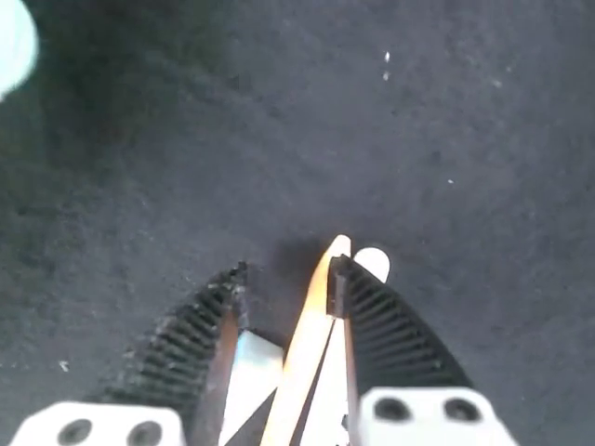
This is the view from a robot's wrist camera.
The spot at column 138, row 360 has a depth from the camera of 0.090 m.
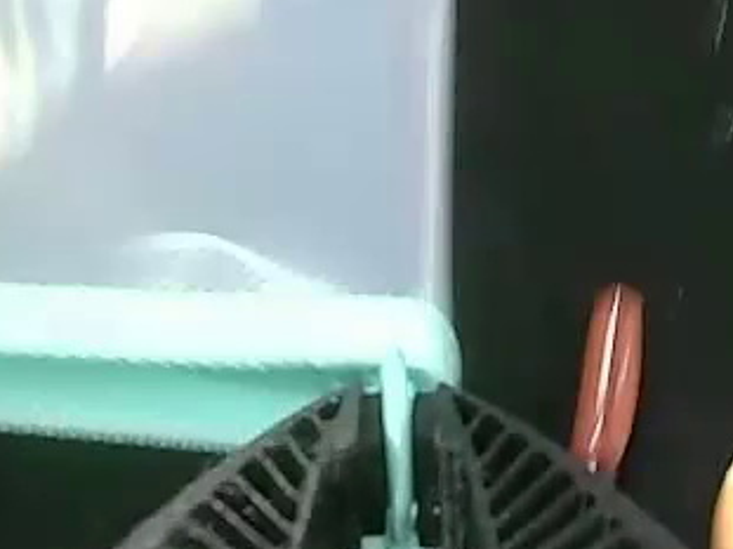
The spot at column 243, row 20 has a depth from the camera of 0.279 m.
